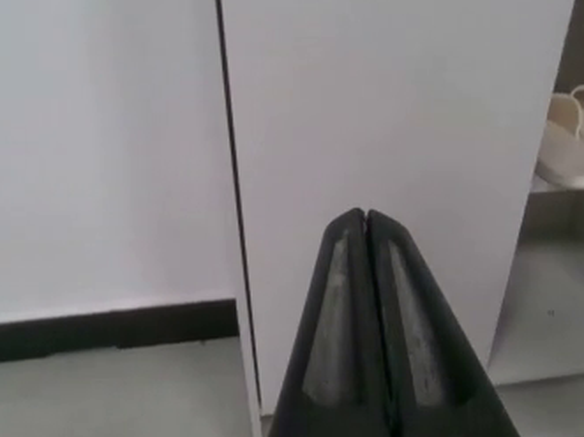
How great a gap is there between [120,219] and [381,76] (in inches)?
12.59

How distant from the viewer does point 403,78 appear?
30.5 centimetres

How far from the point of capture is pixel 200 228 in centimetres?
55.4

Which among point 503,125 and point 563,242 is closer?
point 503,125

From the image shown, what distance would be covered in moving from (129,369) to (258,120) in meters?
0.36

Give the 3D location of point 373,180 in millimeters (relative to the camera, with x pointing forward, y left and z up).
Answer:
(335, -47, 21)

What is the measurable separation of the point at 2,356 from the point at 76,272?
0.411 ft

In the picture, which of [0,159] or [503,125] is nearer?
[503,125]

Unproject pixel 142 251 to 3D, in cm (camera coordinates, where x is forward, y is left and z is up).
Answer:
(55.8, 14.3, -3.2)

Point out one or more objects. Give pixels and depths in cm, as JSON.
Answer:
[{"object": "closed door", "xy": [401, 106], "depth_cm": 31.3}]

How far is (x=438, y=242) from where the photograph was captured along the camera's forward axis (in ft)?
1.20

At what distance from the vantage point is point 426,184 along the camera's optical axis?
34.1 centimetres

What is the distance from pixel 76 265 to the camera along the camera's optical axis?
558 millimetres

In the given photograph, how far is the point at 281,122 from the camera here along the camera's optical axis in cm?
30.7

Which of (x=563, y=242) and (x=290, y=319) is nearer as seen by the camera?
(x=290, y=319)

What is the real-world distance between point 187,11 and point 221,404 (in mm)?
342

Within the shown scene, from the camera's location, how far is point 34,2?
436mm

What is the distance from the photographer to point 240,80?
0.29m
